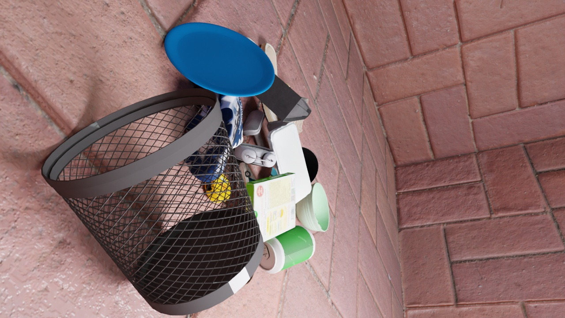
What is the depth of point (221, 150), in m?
0.774
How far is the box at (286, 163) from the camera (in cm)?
106.4
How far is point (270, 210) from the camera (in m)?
0.884
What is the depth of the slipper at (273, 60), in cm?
119.9
